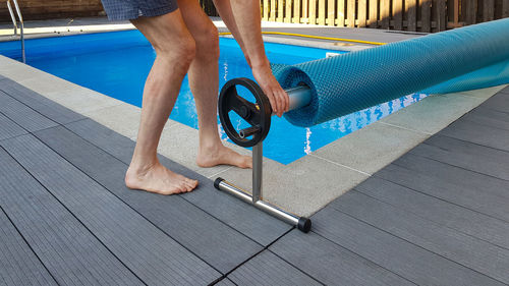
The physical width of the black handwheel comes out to 0.22 meters.
